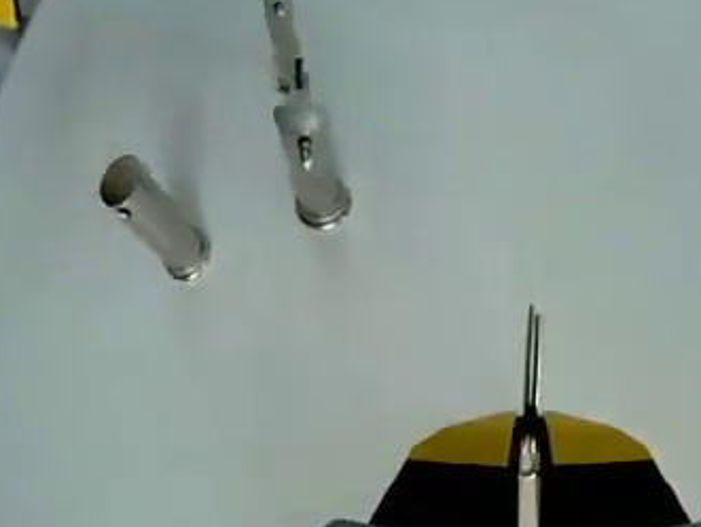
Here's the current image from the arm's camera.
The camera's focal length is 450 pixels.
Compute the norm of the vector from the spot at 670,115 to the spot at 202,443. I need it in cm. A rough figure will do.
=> 31 centimeters
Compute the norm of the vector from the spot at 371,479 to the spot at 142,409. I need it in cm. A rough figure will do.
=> 10 centimeters
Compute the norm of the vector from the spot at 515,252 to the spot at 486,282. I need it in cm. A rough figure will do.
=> 2 centimeters
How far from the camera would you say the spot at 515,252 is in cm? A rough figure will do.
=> 19 centimeters
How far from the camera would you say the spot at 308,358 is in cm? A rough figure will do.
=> 18 centimeters
